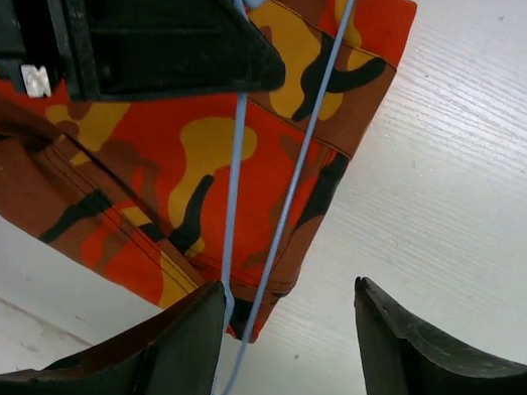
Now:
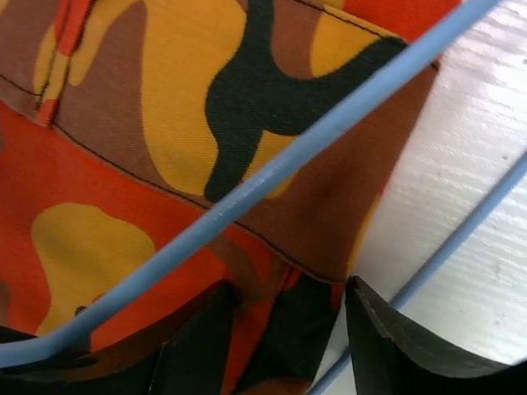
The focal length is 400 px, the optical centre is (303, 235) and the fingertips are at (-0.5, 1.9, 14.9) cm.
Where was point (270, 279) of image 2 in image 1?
[317, 162]
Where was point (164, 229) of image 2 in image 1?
[269, 132]
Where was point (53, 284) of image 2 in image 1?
[190, 163]
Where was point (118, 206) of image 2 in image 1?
[245, 119]
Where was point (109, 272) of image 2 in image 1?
[229, 154]
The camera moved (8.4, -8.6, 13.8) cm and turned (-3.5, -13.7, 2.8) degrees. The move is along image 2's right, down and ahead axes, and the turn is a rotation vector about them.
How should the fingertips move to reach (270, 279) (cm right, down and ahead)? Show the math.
Same point in image 1: (317, 162)
Lens distortion: small
Without the rotation = (317, 162) rotated by (3.5, 13.7, -2.8) degrees = (412, 130)
Shift in y = 130 - 279 = -149 px
Pixels from centre = 130 - 235 = -105 px
Depth = (focal length × move down - pixels from centre × move ahead) / shift = (400 × (-8.6) - (-105) × 13.8) / (-149) = (-3440 - (-1449)) / (-149) = -1991 / (-149) = 13.4 cm
Right of the camera = (x - centre x) × depth / focal length = (270 - 303) × 13.4 / 400 = -1.1 cm
Down from the camera = (y - centre y) × depth / focal length = (279 - 235) × 13.4 / 400 = 1.5 cm
From the fingertips = (right, down, depth) - fingertips = (-1.1, 1.5, 13.4) - (-0.5, 1.9, 14.9) = (-0.6, -0.4, -1.5) cm
Would closing now pinch that exact spot? maybe
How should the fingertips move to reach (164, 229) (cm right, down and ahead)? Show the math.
Same point in image 1: (269, 132)
Lens distortion: small
Without the rotation = (269, 132) rotated by (3.5, 13.7, -2.8) degrees = (360, 104)
Shift in x = 360 - 164 = 196 px
Pixels from centre = 360 - 303 = 57 px
Depth = (focal length × move right - pixels from centre × move ahead) / shift = (400 × 8.4 - 57 × 13.8) / 196 = (3360 - 786.6) / 196 = 2573.4 / 196 = 13.1 cm
Right of the camera = (x - centre x) × depth / focal length = (164 - 303) × 13.1 / 400 = -4.6 cm
Down from the camera = (y - centre y) × depth / focal length = (229 - 235) × 13.1 / 400 = -0.2 cm
From the fingertips = (right, down, depth) - fingertips = (-4.6, -0.2, 13.1) - (-0.5, 1.9, 14.9) = (-4.1, -2.1, -1.8) cm
Would closing now pinch that exact spot? no
